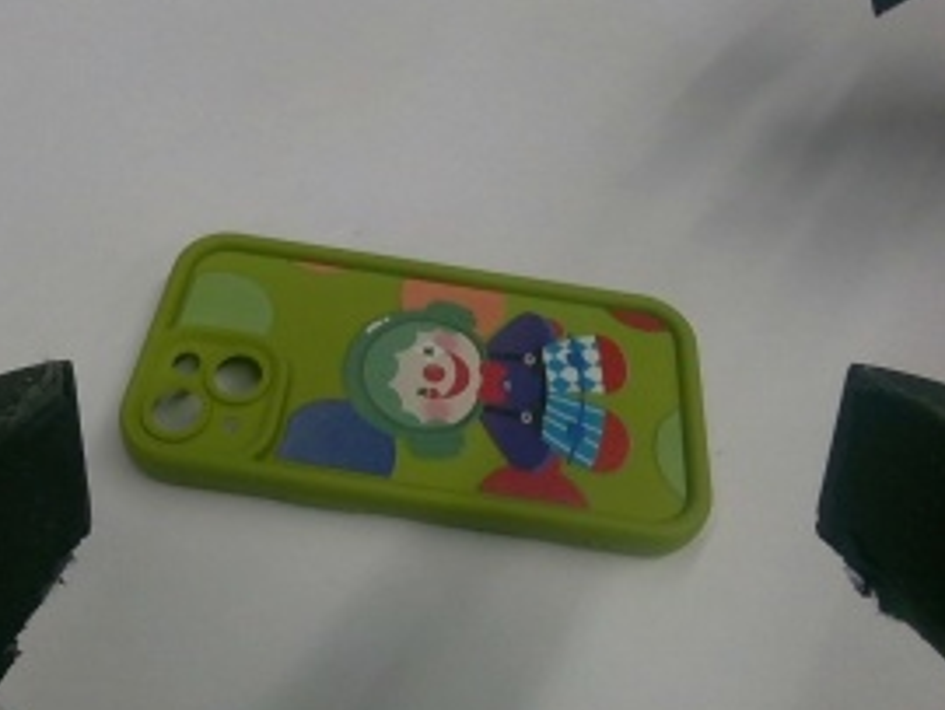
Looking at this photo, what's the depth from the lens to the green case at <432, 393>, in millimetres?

approximately 202 millimetres

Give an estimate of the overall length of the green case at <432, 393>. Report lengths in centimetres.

approximately 15.0 centimetres

